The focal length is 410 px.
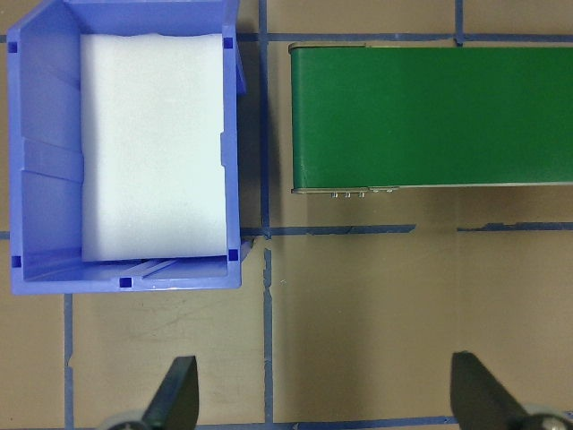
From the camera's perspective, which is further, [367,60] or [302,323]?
[302,323]

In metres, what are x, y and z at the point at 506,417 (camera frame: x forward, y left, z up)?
(0.105, -0.055, -0.051)

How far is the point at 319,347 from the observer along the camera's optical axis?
503 millimetres

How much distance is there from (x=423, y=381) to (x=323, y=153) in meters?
0.304

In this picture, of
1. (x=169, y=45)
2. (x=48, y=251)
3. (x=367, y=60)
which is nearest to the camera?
(x=48, y=251)

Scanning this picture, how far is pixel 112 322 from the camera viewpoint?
49.9 centimetres

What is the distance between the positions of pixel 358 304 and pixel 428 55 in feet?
0.962

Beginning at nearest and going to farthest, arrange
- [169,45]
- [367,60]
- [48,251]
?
[48,251] → [367,60] → [169,45]

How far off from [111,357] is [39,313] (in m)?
0.101

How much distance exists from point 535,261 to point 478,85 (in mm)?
230

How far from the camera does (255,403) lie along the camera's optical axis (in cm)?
50.1

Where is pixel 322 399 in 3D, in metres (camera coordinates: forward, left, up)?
(0.502, -0.039, -0.223)

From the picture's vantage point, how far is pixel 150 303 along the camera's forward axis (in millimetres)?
500

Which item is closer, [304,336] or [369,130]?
[369,130]

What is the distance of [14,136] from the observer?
14.29 inches

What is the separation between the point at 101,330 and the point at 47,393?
9.9cm

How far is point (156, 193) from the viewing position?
0.466 meters

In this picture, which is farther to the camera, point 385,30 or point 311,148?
point 385,30

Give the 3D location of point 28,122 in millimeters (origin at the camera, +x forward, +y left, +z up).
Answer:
(375, 238, 85)

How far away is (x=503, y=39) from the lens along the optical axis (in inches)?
20.19

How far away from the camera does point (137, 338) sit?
0.499 m

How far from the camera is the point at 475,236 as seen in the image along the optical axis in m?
0.509

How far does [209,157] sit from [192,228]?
8.3 cm
